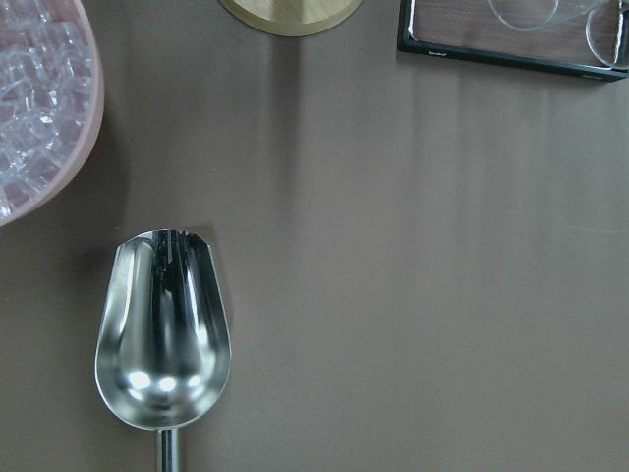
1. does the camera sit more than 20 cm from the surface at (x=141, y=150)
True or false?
true
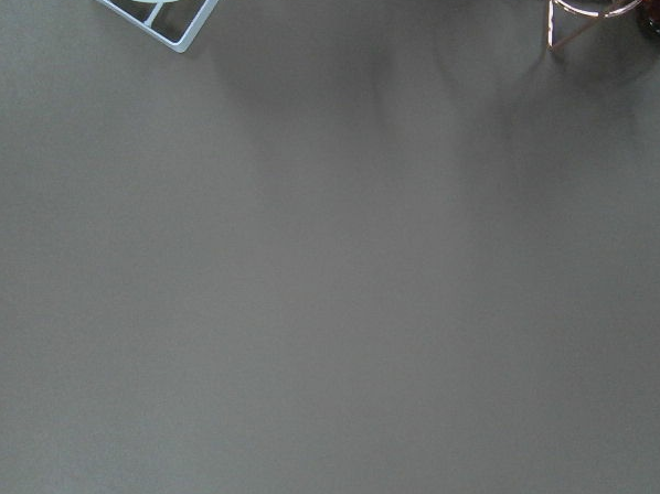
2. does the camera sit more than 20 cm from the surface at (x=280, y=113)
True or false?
true
